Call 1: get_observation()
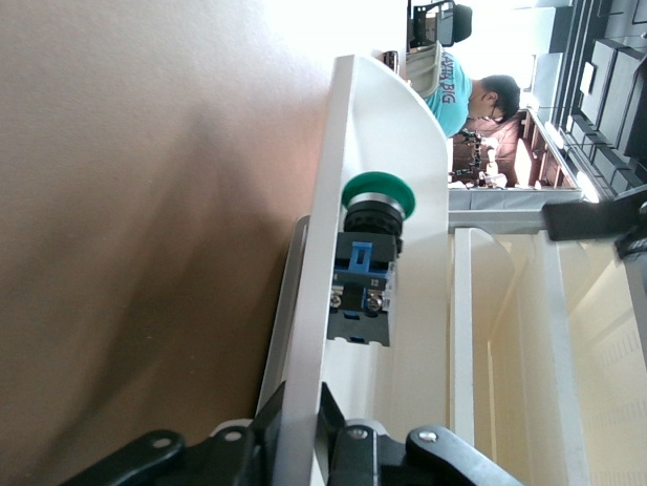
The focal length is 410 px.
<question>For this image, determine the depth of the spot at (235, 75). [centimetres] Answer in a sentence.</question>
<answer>The z-distance from the camera to the spot at (235, 75) is 26.5cm.</answer>
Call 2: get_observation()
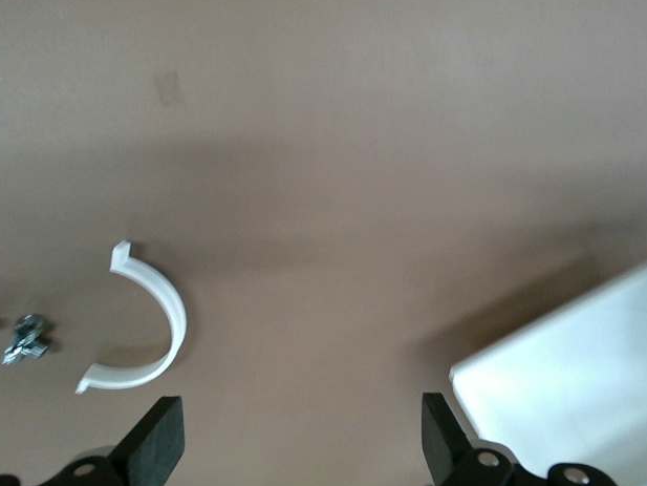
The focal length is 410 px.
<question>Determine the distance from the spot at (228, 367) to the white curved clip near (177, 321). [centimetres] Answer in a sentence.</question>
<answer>Between the spot at (228, 367) and the white curved clip near (177, 321), the distance is 8.7cm.</answer>
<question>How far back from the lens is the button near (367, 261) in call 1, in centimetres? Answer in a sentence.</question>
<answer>The range from the camera to the button near (367, 261) in call 1 is 18.2cm.</answer>
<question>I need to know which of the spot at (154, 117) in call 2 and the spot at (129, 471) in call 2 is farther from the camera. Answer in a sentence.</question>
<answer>Of the spot at (154, 117) in call 2 and the spot at (129, 471) in call 2, the one farther from the camera is the spot at (154, 117) in call 2.</answer>
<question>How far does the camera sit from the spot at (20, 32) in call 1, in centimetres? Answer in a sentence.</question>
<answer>The camera is separated from the spot at (20, 32) in call 1 by 13.2cm.</answer>
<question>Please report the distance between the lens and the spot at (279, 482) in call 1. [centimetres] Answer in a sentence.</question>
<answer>The range from the camera to the spot at (279, 482) in call 1 is 11.8cm.</answer>
